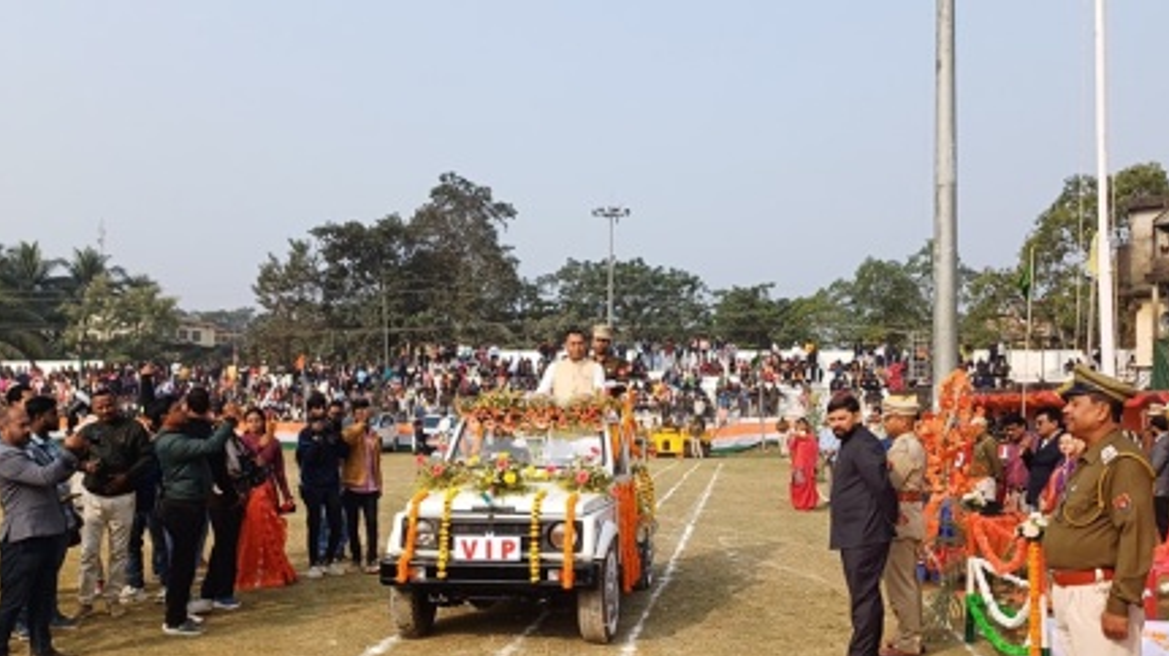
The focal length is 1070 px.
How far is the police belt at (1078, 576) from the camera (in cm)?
482.4
